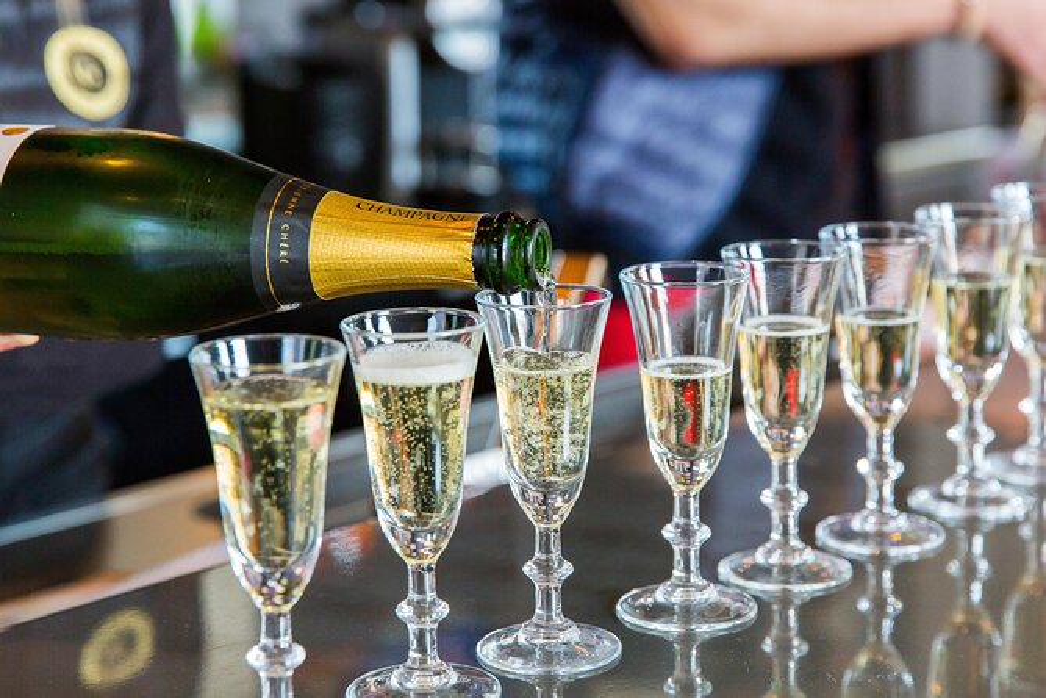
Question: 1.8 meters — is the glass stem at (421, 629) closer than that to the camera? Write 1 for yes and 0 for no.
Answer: 1

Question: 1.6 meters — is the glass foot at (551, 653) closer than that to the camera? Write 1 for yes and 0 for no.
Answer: 1

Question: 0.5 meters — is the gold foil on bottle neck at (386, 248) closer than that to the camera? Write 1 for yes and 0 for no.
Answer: 0

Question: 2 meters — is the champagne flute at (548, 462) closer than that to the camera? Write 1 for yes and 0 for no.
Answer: 1

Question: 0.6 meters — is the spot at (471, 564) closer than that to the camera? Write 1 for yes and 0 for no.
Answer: 0

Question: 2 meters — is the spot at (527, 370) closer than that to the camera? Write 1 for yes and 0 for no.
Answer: 1

